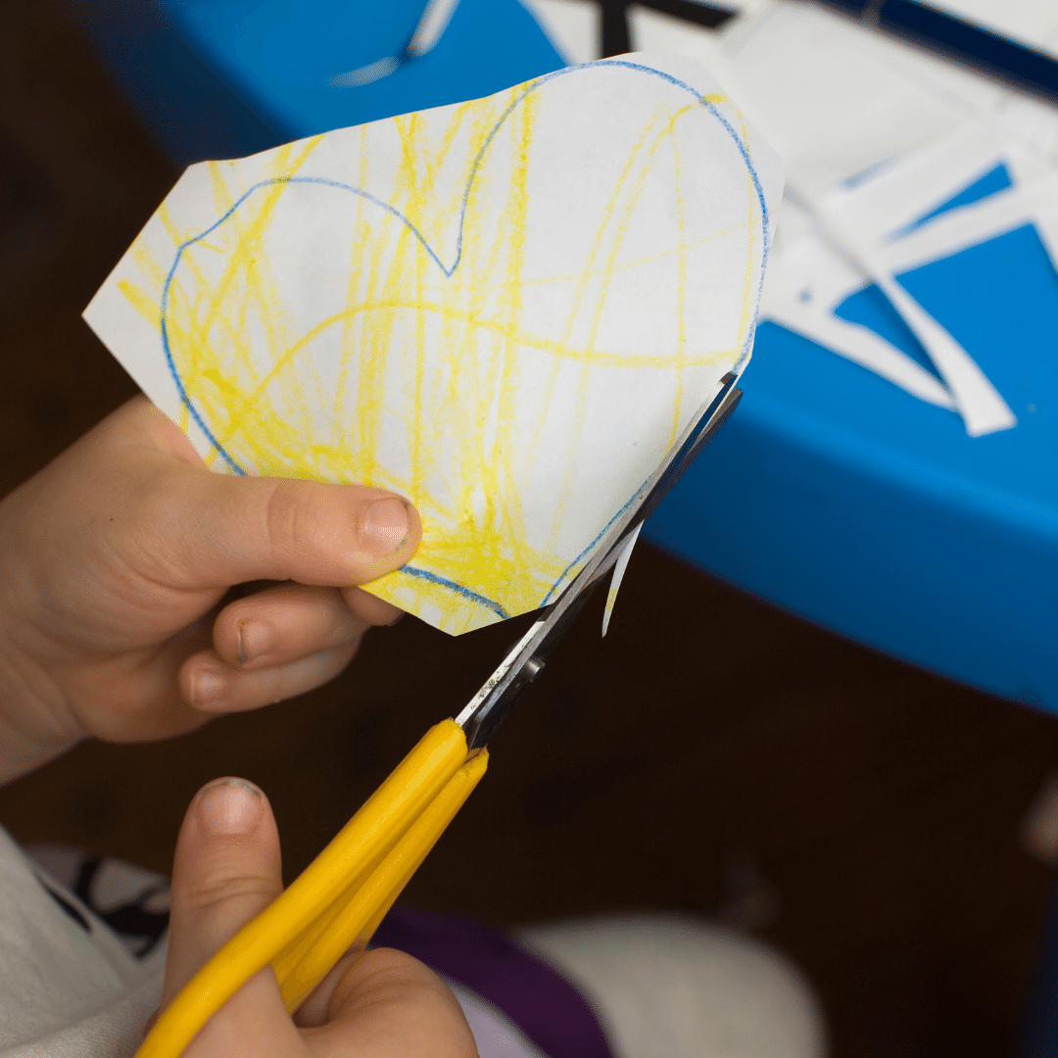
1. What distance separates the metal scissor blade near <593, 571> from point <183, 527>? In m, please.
~0.068 meters
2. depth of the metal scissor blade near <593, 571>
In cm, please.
~21.1 centimeters
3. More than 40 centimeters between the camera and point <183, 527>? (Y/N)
N
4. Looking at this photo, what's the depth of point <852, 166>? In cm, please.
~26.0 centimeters
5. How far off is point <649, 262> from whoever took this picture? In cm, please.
~20.8 centimeters
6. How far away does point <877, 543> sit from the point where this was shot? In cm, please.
~23.6 centimeters
